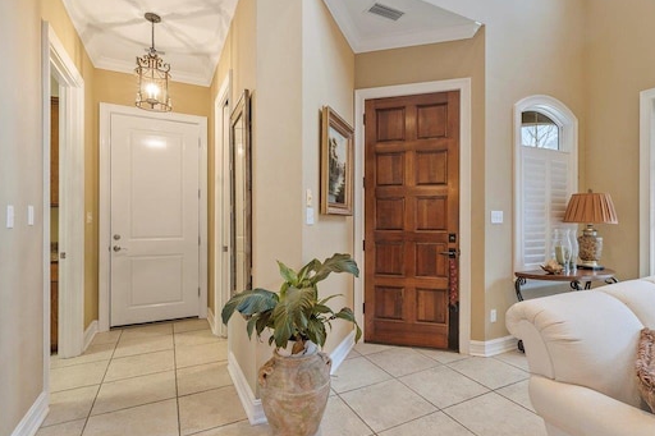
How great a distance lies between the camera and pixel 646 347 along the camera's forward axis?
1.14 meters

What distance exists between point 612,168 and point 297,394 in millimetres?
3759

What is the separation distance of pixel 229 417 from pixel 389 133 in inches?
104

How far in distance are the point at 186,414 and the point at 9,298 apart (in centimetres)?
113

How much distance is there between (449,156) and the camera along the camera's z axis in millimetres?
3087

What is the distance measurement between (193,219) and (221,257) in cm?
93

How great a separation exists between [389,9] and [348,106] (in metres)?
0.85

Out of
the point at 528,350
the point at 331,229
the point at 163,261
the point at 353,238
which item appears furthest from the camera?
the point at 163,261

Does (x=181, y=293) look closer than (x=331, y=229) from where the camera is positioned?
No

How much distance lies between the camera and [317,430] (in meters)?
1.86

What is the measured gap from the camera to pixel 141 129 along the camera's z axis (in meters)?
3.96

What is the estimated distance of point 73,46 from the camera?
310 centimetres

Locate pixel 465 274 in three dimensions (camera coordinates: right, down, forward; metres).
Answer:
(1.26, 0.51, 3.01)

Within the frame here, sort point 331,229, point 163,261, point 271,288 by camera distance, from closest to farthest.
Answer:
1. point 271,288
2. point 331,229
3. point 163,261

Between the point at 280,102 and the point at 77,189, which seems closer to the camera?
the point at 280,102

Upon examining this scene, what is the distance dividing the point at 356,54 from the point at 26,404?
3572mm

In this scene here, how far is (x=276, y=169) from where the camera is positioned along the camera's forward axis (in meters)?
2.21

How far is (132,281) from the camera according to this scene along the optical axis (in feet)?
12.8

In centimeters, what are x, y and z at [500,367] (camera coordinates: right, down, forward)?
(143, 123, 267)

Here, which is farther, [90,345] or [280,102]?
[90,345]

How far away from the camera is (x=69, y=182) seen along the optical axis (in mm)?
3155

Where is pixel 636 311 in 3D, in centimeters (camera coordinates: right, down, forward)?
(132, 40, 136)

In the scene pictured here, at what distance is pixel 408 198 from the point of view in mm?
3212
